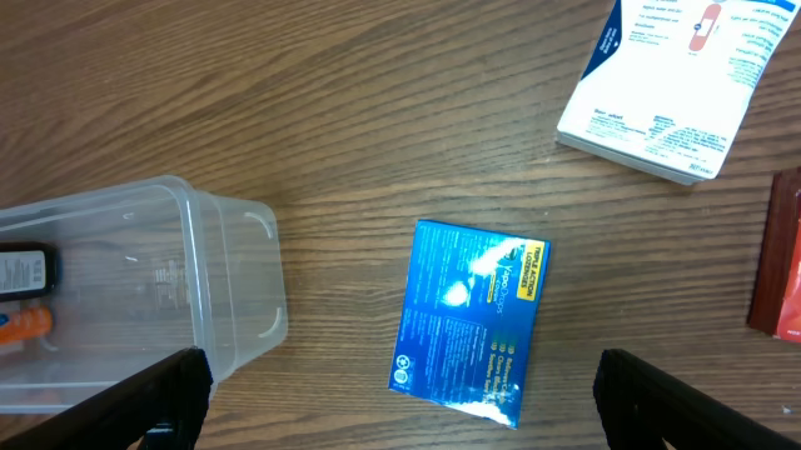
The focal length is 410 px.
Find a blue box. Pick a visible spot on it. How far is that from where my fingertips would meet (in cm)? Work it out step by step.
Where the fingertips would meet: at (396, 372), depth ≈ 9.5 cm
Blue box: at (477, 269), depth ≈ 24.3 cm
Forward = object depth − fingertip depth = 24.3 − 9.5 = 14.8 cm
Right of the fingertips ≈ 4.8 cm
Down from the fingertips ≈ -0.7 cm
Total distance = √(forward² + right² + down²) = √(14.8² + 4.8² + (-0.7)²) = 15.6 cm
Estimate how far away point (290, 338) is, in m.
0.316
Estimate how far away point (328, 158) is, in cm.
30.7
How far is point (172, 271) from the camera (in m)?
0.352
